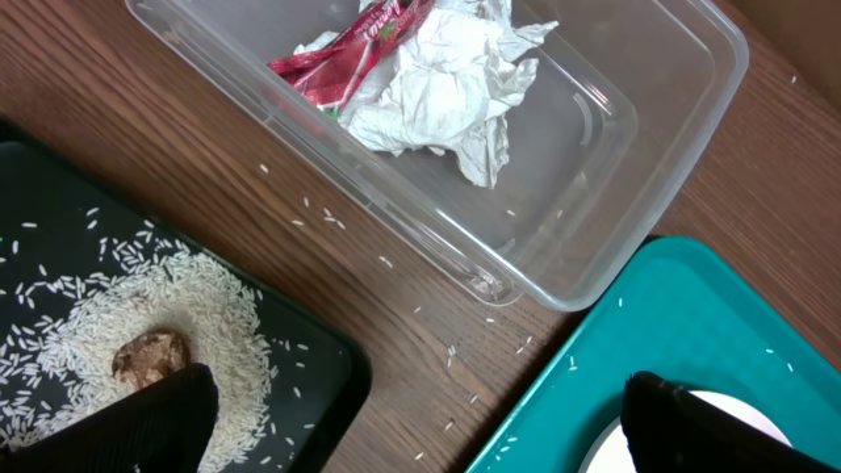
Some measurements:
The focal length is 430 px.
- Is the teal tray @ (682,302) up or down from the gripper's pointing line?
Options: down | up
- down
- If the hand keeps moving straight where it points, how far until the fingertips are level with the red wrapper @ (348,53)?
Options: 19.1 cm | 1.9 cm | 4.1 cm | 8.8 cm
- 19.1 cm
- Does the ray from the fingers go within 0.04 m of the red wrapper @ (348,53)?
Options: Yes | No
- No
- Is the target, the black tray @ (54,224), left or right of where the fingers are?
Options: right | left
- left
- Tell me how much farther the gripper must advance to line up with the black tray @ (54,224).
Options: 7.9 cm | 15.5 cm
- 15.5 cm
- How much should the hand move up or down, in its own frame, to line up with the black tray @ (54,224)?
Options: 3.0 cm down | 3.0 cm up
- 3.0 cm down
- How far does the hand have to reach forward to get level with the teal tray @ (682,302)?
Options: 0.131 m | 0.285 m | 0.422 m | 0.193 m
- 0.193 m
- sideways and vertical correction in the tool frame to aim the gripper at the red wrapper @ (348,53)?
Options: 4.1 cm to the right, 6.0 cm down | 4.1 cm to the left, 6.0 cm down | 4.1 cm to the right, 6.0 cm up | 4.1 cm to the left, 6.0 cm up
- 4.1 cm to the left, 6.0 cm up
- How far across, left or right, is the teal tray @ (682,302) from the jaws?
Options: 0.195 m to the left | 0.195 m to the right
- 0.195 m to the right
